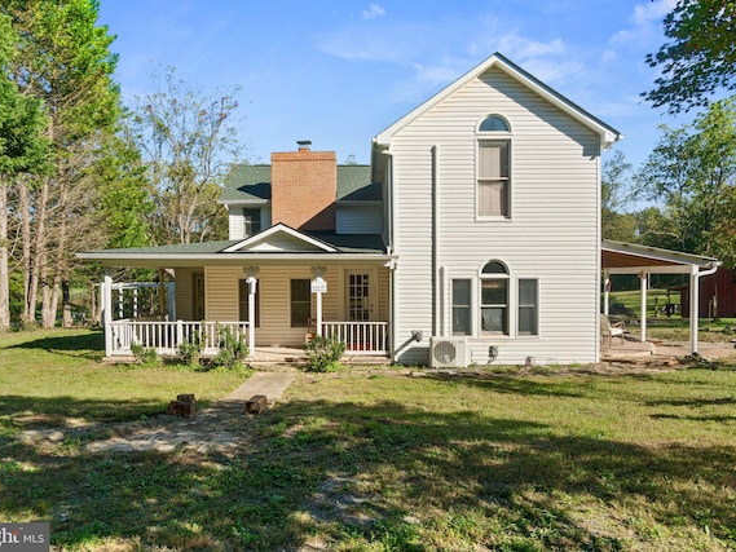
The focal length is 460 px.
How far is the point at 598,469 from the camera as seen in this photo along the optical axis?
4.98 metres

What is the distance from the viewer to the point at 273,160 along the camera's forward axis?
1562 cm

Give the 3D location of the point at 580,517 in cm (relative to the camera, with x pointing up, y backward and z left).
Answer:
(-211, -397, -185)

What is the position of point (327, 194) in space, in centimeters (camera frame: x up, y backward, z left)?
(283, -1590, 139)

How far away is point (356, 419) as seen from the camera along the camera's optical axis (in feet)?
23.3

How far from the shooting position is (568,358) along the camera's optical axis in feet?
38.6

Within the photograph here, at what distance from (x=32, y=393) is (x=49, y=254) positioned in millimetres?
16794

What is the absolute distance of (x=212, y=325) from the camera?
1296 centimetres

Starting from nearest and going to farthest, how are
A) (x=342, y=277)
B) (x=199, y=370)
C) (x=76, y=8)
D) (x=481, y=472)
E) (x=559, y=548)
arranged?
1. (x=559, y=548)
2. (x=481, y=472)
3. (x=199, y=370)
4. (x=342, y=277)
5. (x=76, y=8)

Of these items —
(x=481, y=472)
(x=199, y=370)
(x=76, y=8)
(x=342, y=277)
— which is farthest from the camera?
(x=76, y=8)

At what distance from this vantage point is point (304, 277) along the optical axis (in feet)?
46.3

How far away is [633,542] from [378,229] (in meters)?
13.0

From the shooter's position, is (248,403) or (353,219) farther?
(353,219)

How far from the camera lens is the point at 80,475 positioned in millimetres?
4971

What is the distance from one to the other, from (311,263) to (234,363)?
3.12 metres

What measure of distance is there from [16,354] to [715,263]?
64.5 feet

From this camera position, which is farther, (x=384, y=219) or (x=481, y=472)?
(x=384, y=219)

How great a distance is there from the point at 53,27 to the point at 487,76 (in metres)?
19.7

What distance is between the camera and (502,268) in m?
11.8

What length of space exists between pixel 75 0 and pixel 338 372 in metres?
21.7

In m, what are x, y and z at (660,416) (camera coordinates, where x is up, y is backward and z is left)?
(-2.20, -7.11, -4.57)

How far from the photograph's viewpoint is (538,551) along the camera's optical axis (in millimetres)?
3474

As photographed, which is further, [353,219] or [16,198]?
[16,198]
